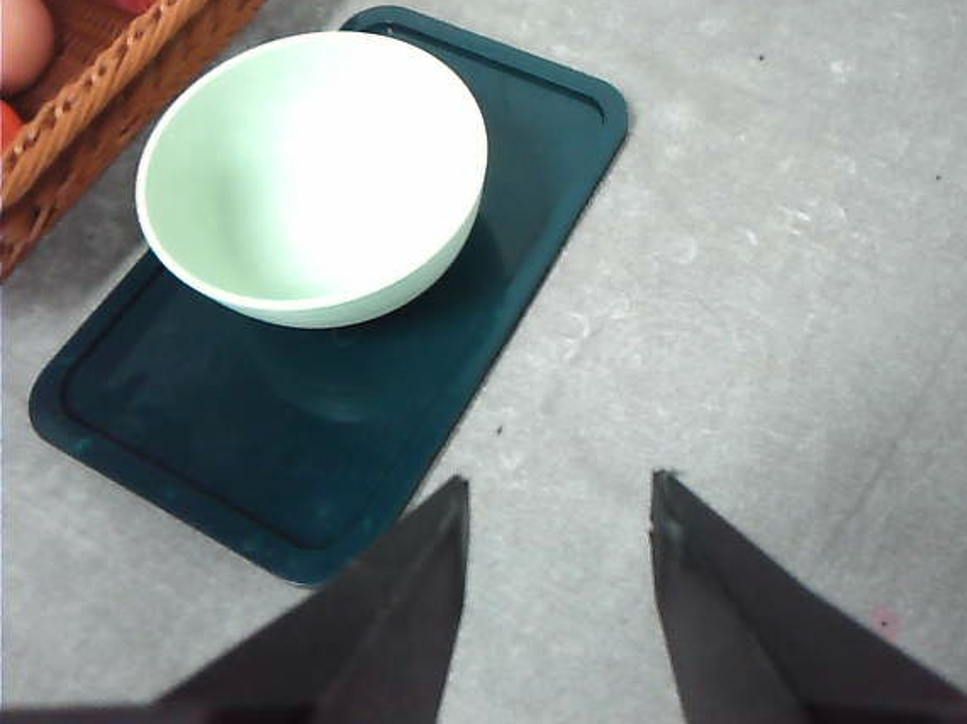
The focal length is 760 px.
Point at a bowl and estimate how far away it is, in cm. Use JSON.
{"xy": [311, 177], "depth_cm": 35.1}
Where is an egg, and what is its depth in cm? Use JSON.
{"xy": [27, 38], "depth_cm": 37.5}
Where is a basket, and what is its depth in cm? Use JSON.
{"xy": [122, 63], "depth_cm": 32.4}
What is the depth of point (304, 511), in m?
0.29
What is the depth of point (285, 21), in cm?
41.9
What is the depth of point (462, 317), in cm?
33.2
